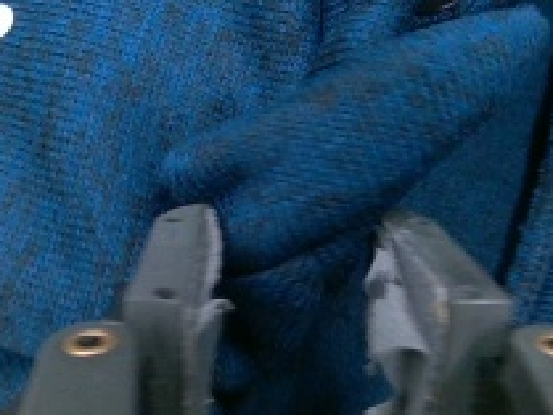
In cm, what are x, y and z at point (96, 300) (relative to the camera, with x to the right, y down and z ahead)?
(-3.1, 1.6, 9.7)

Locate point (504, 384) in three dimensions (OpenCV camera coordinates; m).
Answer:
(0.026, 0.021, 0.068)

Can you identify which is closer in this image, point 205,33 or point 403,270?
point 403,270

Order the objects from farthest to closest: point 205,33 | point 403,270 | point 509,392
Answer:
point 205,33
point 403,270
point 509,392

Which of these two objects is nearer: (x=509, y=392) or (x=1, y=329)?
(x=509, y=392)

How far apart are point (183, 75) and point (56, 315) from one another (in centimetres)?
5.2

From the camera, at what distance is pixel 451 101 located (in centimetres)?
9.7

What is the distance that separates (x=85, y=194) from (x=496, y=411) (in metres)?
0.074

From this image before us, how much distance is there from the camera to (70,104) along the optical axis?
0.397 feet

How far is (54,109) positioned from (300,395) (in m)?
0.079

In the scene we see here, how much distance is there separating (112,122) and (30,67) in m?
0.035

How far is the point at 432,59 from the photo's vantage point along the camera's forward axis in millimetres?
98

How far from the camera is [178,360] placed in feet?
0.233

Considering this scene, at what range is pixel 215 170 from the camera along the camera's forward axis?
0.326 ft

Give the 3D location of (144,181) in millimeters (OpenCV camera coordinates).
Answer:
(-25, -5, 106)

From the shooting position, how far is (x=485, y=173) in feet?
0.490

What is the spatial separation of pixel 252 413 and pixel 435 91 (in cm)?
6.3

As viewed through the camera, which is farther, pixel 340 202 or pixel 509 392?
pixel 340 202

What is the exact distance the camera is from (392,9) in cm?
11.7

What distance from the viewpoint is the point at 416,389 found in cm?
7.9

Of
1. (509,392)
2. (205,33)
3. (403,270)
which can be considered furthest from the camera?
(205,33)

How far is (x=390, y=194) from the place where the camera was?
9.8 centimetres

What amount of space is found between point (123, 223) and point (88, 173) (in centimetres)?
1.2
